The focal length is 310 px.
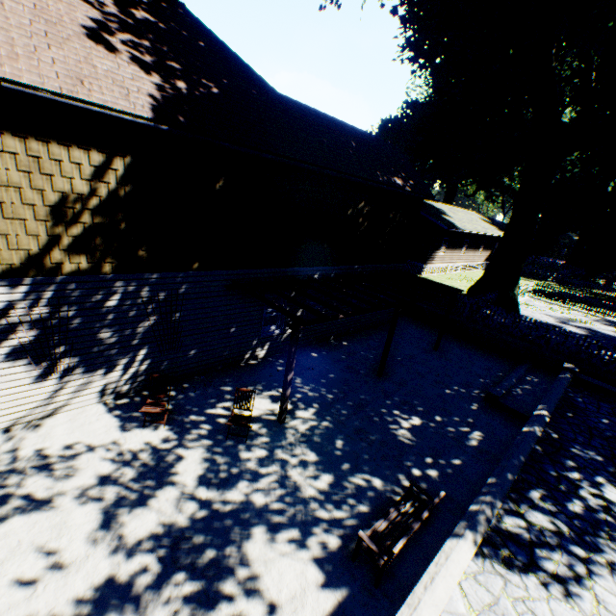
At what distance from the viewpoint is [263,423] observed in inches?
331

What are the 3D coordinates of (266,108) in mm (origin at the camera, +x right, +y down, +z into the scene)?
(-1348, -6429, 9914)

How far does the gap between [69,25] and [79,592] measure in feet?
34.8

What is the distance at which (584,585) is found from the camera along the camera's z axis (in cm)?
480

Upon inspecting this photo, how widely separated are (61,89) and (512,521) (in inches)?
448

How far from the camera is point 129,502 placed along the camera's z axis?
19.2 ft

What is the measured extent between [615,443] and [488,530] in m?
6.12

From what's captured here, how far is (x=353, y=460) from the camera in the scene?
7.72m

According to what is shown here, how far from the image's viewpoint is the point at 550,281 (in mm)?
37125

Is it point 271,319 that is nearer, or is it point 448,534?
point 448,534

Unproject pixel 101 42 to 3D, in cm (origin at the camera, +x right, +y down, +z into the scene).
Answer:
(-463, -595, 691)

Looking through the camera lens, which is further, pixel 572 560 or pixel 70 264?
pixel 70 264

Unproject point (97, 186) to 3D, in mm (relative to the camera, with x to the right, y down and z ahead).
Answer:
(-4468, -2587, 6543)

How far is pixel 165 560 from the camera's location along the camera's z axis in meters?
5.08

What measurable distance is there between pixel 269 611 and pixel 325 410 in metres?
5.07

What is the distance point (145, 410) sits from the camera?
24.3ft

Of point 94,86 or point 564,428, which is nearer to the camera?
point 94,86

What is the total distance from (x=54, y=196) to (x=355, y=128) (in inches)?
485

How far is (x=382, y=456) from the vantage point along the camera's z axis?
8.00 metres

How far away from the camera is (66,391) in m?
7.54

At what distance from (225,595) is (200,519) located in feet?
4.41

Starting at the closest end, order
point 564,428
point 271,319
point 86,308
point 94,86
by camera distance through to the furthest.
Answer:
1. point 94,86
2. point 86,308
3. point 564,428
4. point 271,319

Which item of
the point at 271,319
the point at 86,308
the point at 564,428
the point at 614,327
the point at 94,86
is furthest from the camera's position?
the point at 614,327
